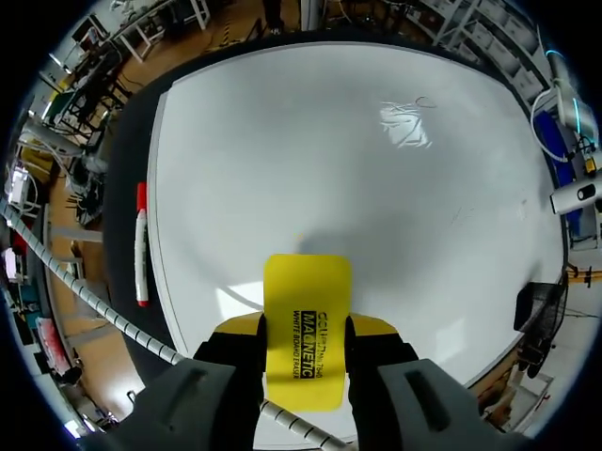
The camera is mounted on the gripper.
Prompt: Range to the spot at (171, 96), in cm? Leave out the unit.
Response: 20.2

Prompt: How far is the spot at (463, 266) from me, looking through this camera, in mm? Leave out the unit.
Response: 172

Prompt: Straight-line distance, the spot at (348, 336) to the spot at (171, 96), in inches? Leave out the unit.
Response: 14.4

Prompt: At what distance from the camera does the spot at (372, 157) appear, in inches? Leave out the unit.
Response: 7.3

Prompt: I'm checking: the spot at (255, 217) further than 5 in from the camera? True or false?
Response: true

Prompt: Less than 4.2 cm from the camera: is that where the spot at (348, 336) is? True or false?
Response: false

